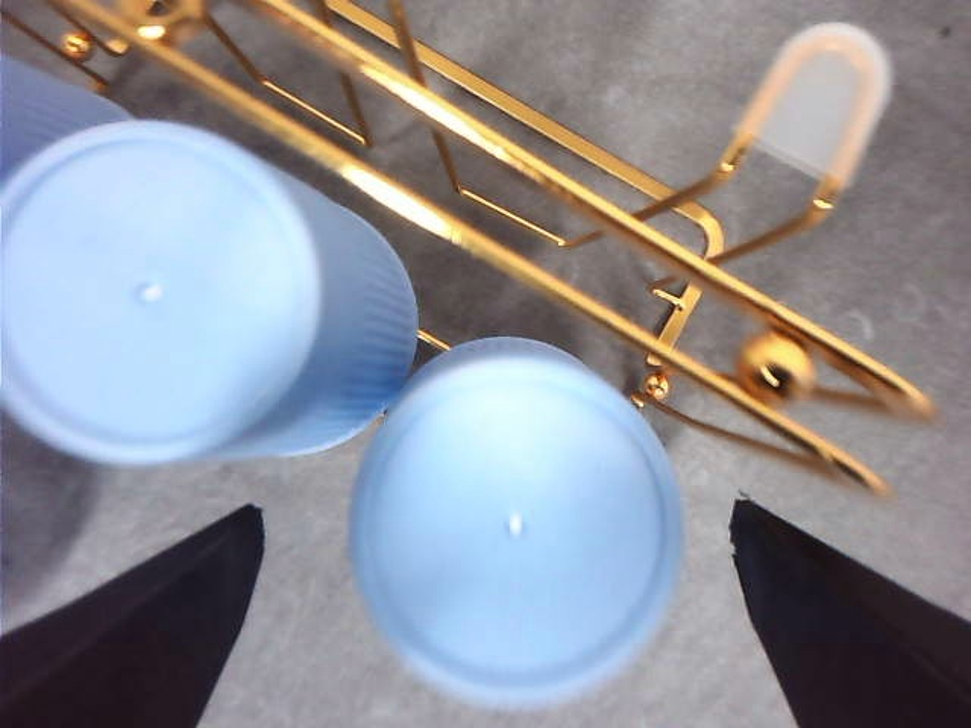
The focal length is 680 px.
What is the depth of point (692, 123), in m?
0.252
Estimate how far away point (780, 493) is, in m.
0.258
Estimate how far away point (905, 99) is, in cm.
25.0
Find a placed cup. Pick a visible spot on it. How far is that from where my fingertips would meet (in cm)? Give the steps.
Where the fingertips would meet: pixel (503, 526), depth: about 12.3 cm
Placed cup: pixel (518, 507), depth: about 11.3 cm
Ahead = object depth - fingertip depth = 11.3 - 12.3 = -1.0 cm
Right of the fingertips: about 0.2 cm
Down from the fingertips: about -0.6 cm
Distance = sqrt(ahead^2 + right^2 + down^2) = sqrt((-1.0)^2 + 0.2^2 + (-0.6)^2) = 1.2 cm
